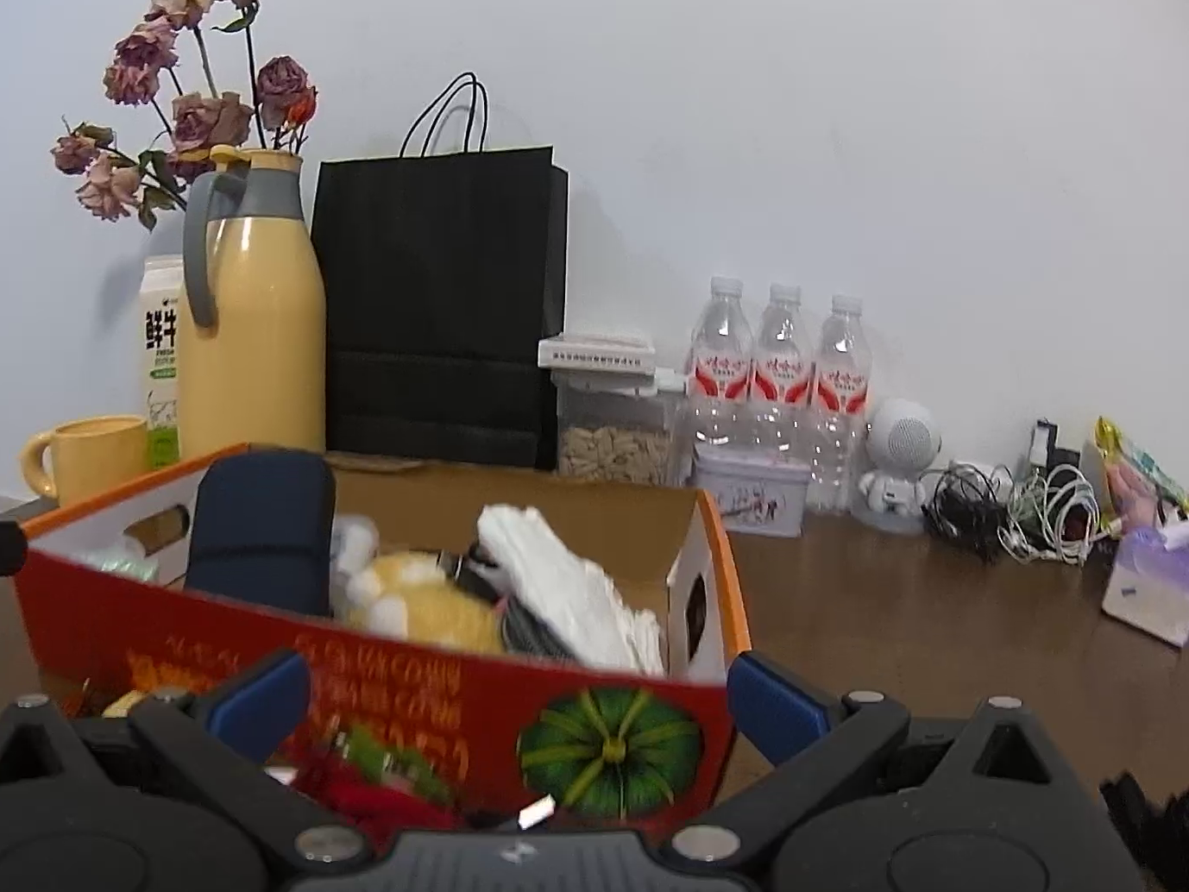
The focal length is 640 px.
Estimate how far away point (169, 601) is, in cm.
20.9
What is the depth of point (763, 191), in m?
0.57
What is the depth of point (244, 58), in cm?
63.1
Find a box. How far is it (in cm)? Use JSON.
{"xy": [761, 493], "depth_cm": 52.6}
